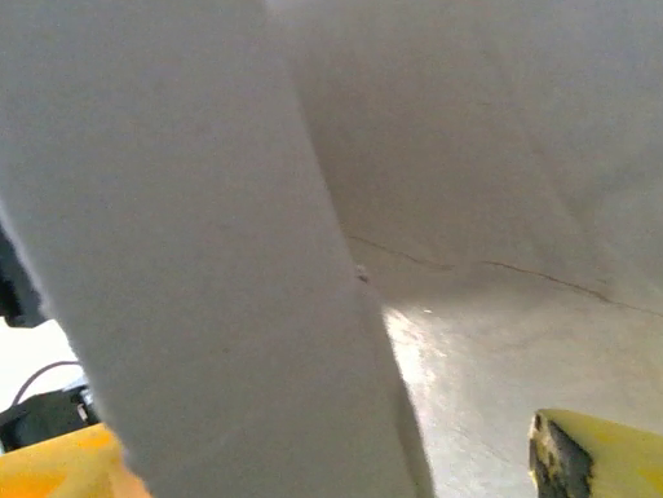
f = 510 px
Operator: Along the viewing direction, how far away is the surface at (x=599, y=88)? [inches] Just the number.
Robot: 2.9
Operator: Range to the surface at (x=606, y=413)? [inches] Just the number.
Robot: 3.9
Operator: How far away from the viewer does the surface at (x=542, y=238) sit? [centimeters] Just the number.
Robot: 9.3
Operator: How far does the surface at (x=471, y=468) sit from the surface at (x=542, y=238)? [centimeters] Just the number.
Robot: 8.4
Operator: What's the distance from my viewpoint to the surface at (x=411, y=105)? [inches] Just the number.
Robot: 4.1
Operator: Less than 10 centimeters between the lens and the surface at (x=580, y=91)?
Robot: Yes.
